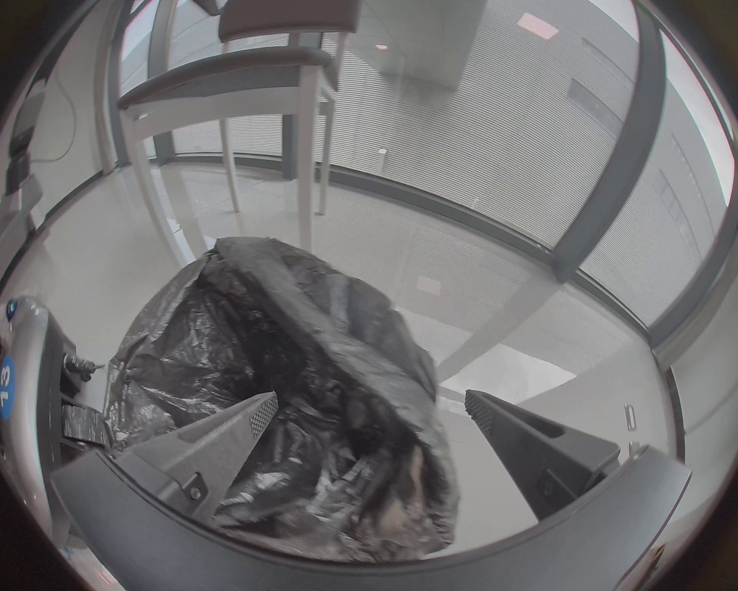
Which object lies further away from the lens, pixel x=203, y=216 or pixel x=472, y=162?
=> Pixel x=472, y=162.
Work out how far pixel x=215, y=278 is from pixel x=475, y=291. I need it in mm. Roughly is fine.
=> 631 millimetres.
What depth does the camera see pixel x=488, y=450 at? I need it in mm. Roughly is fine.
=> 280 millimetres.
